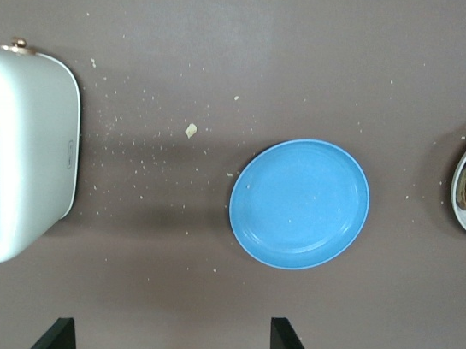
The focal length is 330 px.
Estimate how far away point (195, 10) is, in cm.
41.2
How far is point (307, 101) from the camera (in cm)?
44.5
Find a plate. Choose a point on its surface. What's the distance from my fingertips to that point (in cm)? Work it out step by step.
Where the fingertips would meet: at (174, 324), depth ≈ 16.4 cm
Plate: at (299, 199), depth ≈ 48.9 cm
Forward = object depth - fingertip depth = 48.9 - 16.4 = 32.5 cm
Right of the fingertips ≈ 16.4 cm
Down from the fingertips ≈ -6.2 cm
Distance = sqrt(forward^2 + right^2 + down^2) = sqrt(32.5^2 + 16.4^2 + (-6.2)^2) = 36.9 cm
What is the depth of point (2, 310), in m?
0.572
